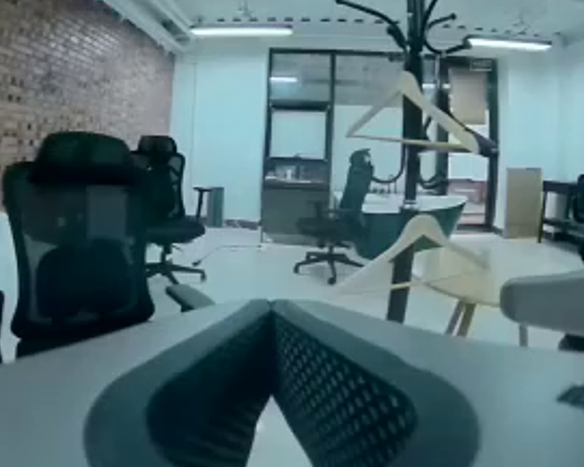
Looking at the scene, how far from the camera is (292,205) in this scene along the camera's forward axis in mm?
4761

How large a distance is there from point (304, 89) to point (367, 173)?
282.5 centimetres

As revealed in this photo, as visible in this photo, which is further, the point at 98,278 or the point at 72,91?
the point at 72,91

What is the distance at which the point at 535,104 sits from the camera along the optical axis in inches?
197.74

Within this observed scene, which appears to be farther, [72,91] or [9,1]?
[72,91]

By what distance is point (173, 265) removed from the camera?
3.218m

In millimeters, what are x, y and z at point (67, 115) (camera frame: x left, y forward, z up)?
(2345, 2797, 1101)

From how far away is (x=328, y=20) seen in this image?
184.56 inches

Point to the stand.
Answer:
[412, 31]

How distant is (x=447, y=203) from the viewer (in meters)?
4.228

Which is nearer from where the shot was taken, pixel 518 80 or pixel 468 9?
pixel 468 9

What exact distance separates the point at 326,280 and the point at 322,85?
12.118ft

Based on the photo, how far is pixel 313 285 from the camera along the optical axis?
3518 mm

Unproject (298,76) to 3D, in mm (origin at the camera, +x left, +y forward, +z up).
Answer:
(-150, 5472, 2836)

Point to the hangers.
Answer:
(421,123)

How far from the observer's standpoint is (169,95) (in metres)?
5.104

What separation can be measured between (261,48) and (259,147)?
182.6 cm

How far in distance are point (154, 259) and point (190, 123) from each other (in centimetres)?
276.9

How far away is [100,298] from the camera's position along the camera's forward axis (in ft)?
4.179
